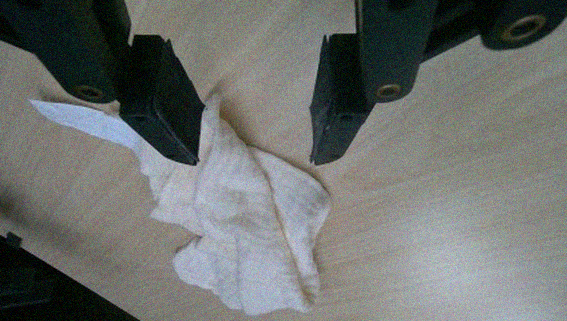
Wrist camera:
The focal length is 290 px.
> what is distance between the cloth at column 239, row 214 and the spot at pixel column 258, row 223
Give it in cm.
1.6
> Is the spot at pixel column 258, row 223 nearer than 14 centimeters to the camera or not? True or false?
false
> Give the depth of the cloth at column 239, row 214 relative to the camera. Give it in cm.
21.4
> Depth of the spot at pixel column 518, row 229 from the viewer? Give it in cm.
18.6
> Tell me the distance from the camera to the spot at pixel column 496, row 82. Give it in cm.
13.9
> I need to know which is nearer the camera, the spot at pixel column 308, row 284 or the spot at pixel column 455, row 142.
spot at pixel column 455, row 142
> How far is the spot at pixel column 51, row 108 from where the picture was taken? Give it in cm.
22.7
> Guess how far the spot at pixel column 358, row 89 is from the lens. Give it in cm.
7.4
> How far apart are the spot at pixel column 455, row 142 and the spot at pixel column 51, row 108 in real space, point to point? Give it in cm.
28.8
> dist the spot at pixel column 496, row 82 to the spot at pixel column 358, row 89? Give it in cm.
10.8
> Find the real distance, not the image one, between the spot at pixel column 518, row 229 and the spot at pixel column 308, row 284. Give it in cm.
16.2
